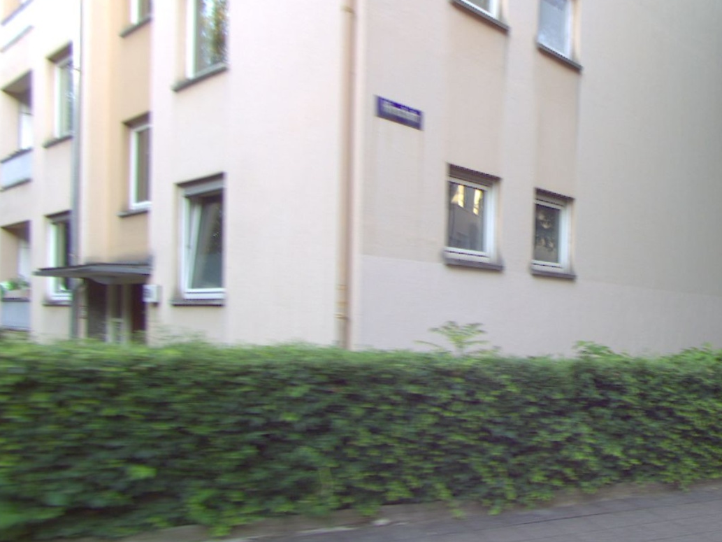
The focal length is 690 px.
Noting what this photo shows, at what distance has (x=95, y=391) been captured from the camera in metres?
4.30

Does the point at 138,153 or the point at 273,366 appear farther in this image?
the point at 138,153

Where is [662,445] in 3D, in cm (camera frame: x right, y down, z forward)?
(266, 148, 566)

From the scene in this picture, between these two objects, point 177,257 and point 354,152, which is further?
point 177,257

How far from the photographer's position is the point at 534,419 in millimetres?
5178

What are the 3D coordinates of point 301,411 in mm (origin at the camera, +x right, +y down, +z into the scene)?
(-381, 901, 4672)

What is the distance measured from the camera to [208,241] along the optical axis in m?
10.8

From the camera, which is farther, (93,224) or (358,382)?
(93,224)

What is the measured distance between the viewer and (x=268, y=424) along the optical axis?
477 cm

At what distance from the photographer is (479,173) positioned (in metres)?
8.33

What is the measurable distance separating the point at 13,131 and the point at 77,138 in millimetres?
4809

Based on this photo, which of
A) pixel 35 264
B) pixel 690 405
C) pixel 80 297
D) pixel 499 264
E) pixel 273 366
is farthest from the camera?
pixel 35 264

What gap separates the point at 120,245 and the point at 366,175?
626cm

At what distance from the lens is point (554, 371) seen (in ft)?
17.3

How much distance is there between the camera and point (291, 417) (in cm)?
466

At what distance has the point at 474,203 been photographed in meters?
8.54

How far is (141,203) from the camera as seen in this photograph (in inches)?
445

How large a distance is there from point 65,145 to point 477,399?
10.4 metres

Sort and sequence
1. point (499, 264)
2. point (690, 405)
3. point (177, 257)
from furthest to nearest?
point (177, 257)
point (499, 264)
point (690, 405)

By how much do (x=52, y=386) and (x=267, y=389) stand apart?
1.20 metres

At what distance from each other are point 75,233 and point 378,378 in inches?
363

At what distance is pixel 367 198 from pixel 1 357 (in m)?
3.67

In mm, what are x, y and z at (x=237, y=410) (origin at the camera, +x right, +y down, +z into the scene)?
(-773, 868, 4571)
